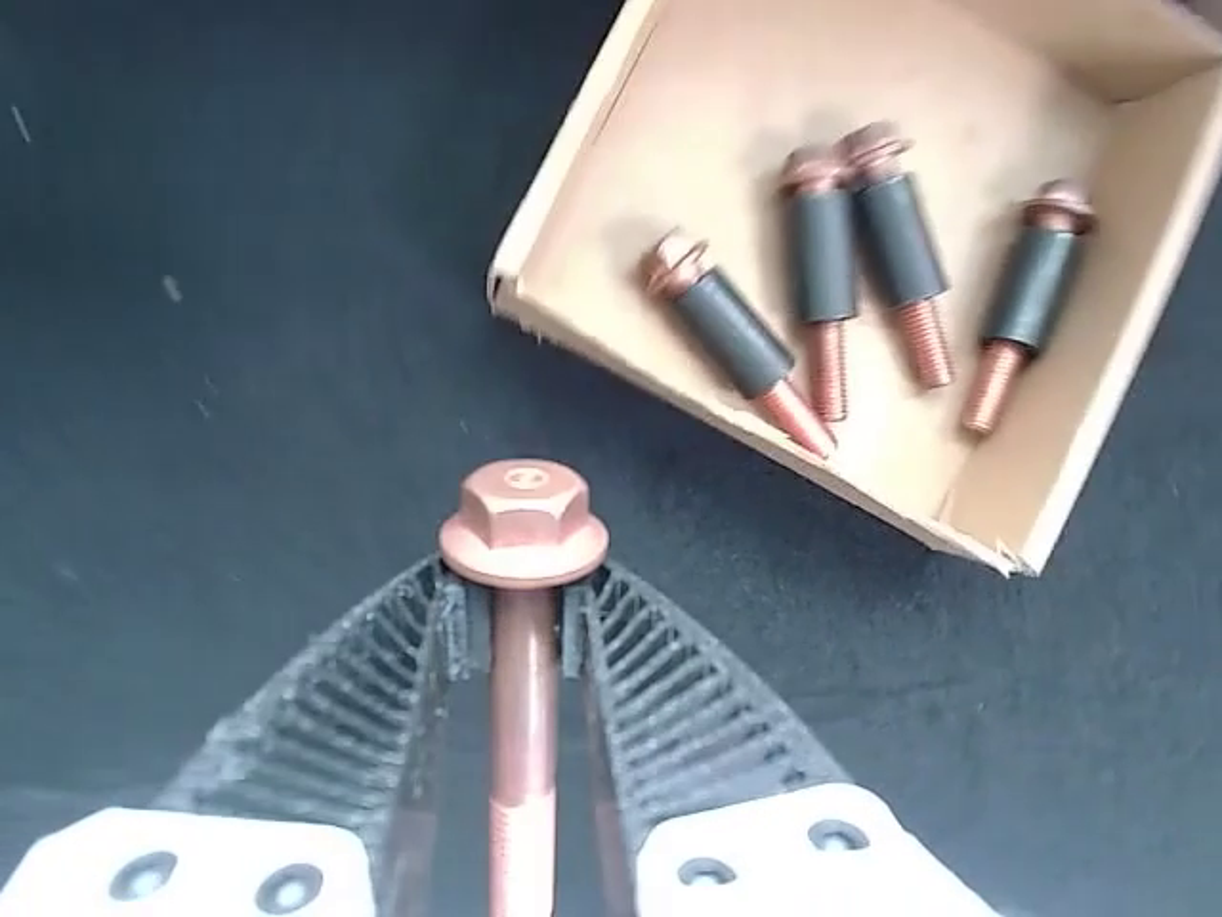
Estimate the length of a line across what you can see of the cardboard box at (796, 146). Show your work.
Physical size: about 14.6 cm
Edge pixels: (603, 50), (1154, 326)
Apparent size = sqrt((1154 - 603)^2 + (326 - 50)^2) = 616 px
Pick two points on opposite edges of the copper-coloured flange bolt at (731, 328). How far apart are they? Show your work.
Physical size: about 7.0 cm
Edge pixels: (657, 246), (836, 443)
Apparent size = sqrt((836 - 657)^2 + (443 - 246)^2) = 266 px
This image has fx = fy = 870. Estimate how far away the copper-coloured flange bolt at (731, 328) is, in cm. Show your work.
Depth = focal length * physical size / apparent size = 870 * 7.0 / 266 = 22.9 cm
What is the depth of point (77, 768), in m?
0.215
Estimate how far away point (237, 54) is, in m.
0.220
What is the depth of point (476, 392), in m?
0.231
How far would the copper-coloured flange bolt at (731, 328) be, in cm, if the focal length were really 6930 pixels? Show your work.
Depth = focal length * physical size / apparent size = 6930 * 7.0 / 266 = 182.4 cm
